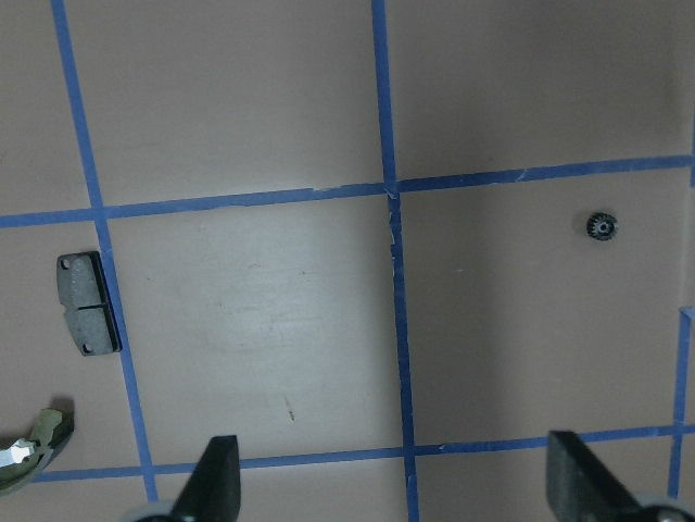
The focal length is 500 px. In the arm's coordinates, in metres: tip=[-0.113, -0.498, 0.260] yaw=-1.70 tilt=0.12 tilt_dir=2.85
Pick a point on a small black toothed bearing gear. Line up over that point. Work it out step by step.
Small black toothed bearing gear: pixel (602, 225)
Spot straight below the gripper: (371, 262)
Error right in the picture ≈ 0.187 m
Error up in the picture ≈ 0.030 m
Picture right, in the arm's axes = (cos(yaw), sin(yaw)) = (cos(-1.70), sin(-1.70)) = (-0.129, -0.992)
Picture up, in the arm's axes = (-sin(yaw), cos(yaw)) = (0.992, -0.129)
Move = error right · picture right + error up · picture up = 0.187 · (-0.129, -0.992) + 0.030 · (0.992, -0.129) = (0.006, -0.189) m
Goal = tip + move = (-0.113, -0.498) + (0.006, -0.189) = (-0.107, -0.687) m
Distance to move = √(0.006² + (-0.189)²) = 0.189 m
Lined up before moving (within 0.02 m)? 0.189 ≥ 0.02, so no
